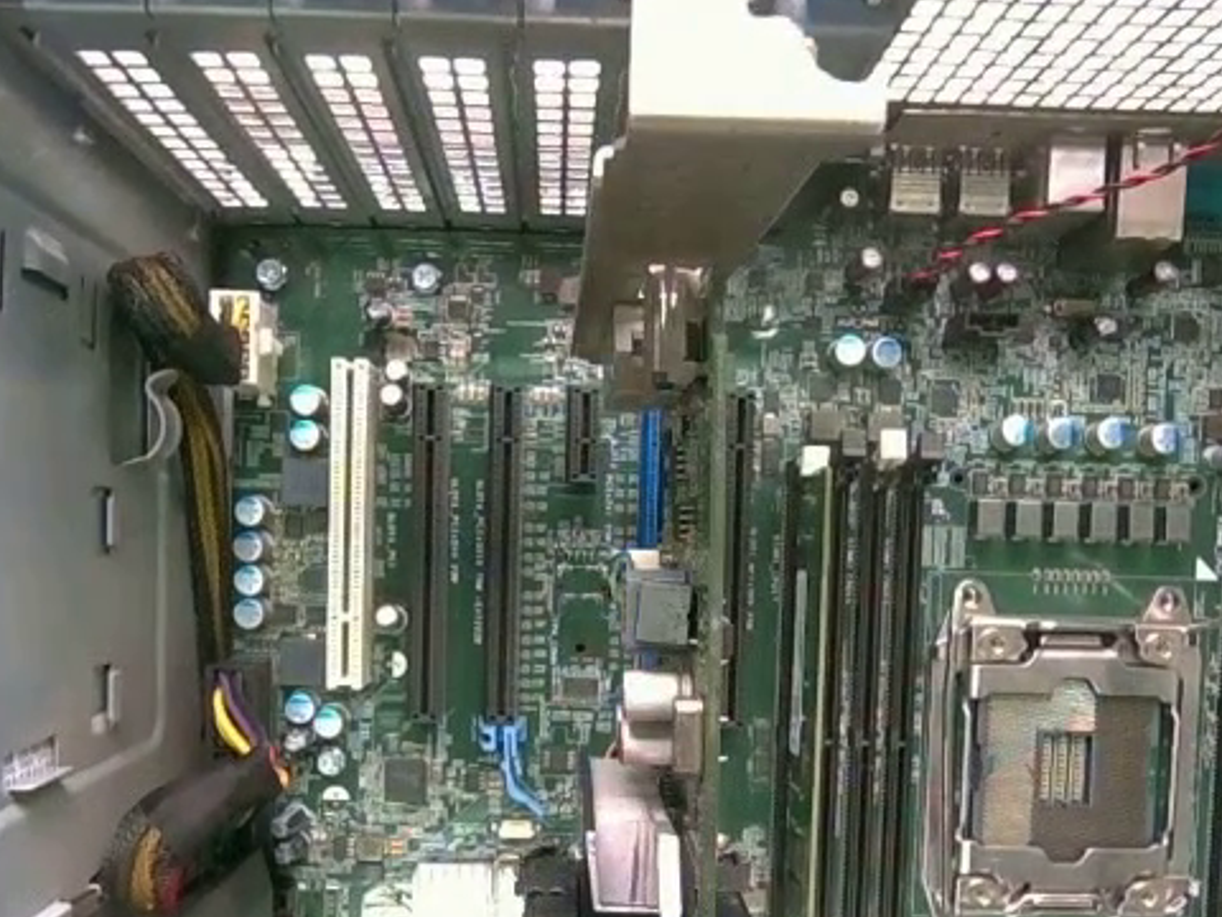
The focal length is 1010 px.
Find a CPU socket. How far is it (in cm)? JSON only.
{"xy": [1060, 717], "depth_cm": 27.3}
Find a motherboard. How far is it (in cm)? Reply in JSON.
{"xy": [986, 492], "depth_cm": 27.2}
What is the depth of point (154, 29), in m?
0.165
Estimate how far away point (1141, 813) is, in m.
0.275
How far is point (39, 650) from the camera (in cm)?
18.7
